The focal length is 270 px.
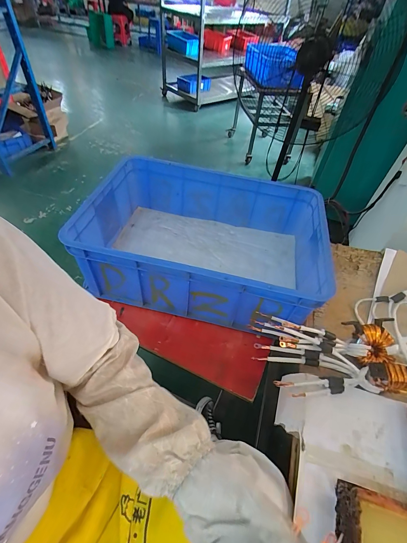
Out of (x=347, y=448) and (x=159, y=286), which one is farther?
(x=159, y=286)

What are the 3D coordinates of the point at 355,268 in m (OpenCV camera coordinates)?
(0.450, -0.009, 0.792)

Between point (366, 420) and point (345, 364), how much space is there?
0.100 m

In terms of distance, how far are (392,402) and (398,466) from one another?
10.6cm

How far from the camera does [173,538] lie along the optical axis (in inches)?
12.99

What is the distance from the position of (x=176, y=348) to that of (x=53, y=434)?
1.355 ft

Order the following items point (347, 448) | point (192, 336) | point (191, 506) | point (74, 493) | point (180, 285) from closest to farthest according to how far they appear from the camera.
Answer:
point (191, 506) < point (74, 493) < point (347, 448) < point (180, 285) < point (192, 336)

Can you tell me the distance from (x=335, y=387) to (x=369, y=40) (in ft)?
7.061

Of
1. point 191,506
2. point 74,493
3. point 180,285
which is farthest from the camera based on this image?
point 180,285

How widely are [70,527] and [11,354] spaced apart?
266 mm

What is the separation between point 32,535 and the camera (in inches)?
11.76

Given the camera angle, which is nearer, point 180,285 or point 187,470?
point 187,470

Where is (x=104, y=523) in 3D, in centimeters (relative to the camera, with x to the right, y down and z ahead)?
(-12.4, 31.7, 33.5)

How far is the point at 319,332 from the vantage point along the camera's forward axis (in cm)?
55.9

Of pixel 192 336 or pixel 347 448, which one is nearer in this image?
pixel 347 448

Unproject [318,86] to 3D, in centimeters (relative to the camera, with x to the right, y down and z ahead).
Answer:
(77.8, -125.1, 180.8)

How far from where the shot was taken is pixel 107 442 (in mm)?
327

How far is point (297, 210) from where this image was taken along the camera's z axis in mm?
850

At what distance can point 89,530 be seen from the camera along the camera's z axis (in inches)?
12.94

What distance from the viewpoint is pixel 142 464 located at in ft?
0.921

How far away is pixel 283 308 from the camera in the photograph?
1.915 feet

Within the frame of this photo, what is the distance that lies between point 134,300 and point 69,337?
43.1cm

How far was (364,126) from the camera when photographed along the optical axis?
1.622 meters
